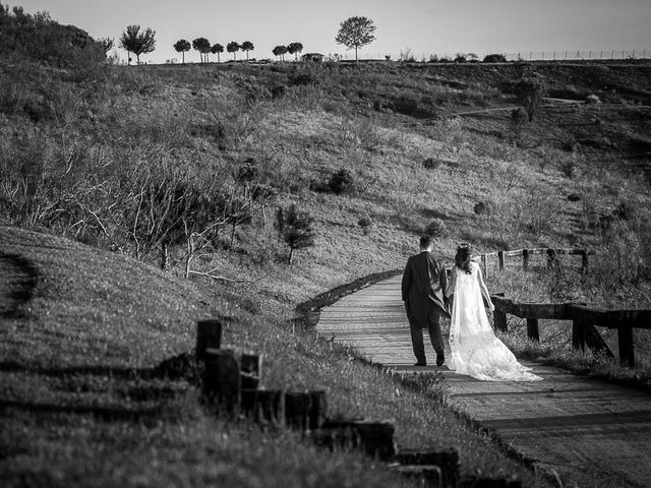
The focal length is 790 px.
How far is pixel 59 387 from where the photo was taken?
20.0ft

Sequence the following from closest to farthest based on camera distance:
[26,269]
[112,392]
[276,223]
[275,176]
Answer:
1. [112,392]
2. [26,269]
3. [276,223]
4. [275,176]

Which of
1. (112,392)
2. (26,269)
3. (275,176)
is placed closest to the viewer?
(112,392)

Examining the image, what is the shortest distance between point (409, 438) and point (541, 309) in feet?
31.8

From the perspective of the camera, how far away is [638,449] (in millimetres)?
8789

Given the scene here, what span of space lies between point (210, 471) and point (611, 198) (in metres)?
59.9

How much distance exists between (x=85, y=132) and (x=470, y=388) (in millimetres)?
35741

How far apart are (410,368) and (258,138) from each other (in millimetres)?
42642

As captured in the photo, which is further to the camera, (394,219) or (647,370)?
(394,219)

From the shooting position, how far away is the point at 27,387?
19.4 ft

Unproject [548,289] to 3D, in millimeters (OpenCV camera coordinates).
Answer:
(8203, 1663, 29078)

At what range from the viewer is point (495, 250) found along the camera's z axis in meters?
45.8

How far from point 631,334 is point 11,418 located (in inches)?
443

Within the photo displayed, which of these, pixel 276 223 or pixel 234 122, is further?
pixel 234 122

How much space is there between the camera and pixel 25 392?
579cm

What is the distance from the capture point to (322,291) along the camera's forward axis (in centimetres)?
3139

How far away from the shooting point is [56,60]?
179 feet

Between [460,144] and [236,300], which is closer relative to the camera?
[236,300]

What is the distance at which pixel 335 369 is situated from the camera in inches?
375

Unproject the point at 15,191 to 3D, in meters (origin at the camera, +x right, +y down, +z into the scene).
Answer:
(-9.13, -1.54, 23.33)

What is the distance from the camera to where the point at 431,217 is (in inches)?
1961

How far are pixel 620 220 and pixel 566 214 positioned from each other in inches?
198

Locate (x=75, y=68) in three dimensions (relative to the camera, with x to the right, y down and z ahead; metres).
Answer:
(-17.18, -12.07, 54.44)
